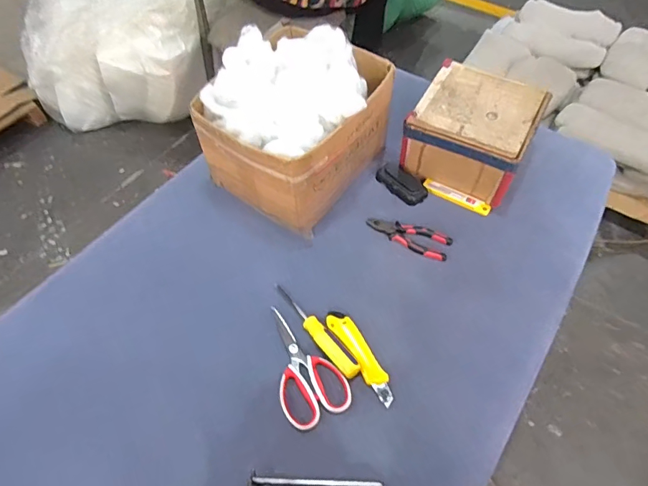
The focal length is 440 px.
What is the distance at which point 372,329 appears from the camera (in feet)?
2.34

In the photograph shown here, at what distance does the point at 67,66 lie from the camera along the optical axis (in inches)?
71.07

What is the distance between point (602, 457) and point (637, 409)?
19.8 cm

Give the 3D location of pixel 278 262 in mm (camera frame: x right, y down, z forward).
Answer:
(-83, 36, 789)

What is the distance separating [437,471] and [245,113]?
24.37 inches

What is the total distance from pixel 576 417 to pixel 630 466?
0.580 feet

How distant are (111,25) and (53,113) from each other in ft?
2.10

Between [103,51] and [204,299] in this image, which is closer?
[204,299]

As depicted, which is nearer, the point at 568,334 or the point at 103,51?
the point at 568,334

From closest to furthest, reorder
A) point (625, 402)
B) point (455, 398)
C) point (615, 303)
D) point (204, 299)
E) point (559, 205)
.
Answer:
point (455, 398)
point (204, 299)
point (559, 205)
point (625, 402)
point (615, 303)

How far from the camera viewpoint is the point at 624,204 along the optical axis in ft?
5.51

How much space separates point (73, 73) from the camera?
1.84 metres

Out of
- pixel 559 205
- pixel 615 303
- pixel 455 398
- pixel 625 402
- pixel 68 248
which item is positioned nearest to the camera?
pixel 455 398

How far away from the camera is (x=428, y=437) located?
24.34 inches

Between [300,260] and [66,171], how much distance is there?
154.9 centimetres

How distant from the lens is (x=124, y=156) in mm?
1973

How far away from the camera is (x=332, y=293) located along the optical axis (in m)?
0.75

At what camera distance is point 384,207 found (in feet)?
2.76

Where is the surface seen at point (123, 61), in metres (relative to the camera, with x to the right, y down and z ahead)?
(-0.782, -0.706, 1.699)

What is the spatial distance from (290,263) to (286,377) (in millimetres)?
211

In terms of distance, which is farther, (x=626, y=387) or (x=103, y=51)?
(x=103, y=51)

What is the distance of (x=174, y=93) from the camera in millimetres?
1762

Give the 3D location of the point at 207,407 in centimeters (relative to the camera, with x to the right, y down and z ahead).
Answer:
(-17.4, 24.6, 65.0)
